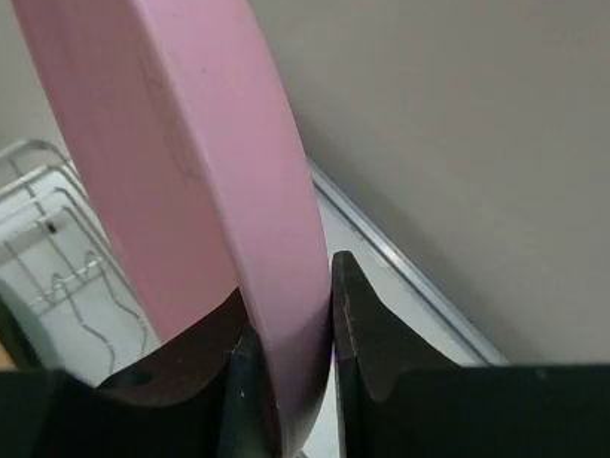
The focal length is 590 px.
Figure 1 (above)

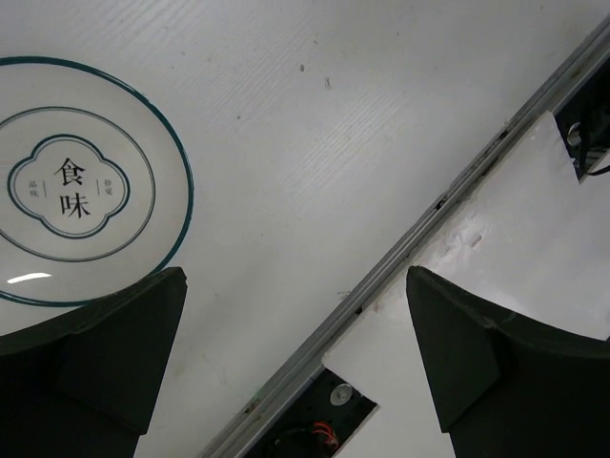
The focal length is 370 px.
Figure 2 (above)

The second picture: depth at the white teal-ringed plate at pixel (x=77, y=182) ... 0.278 m
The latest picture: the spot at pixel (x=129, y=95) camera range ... 0.275 m
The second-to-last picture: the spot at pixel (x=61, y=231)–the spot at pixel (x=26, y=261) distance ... 0.038 m
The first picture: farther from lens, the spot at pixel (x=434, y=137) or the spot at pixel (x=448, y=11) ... the spot at pixel (x=434, y=137)
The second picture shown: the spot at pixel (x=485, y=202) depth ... 0.450 m
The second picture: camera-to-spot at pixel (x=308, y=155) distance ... 0.348 m
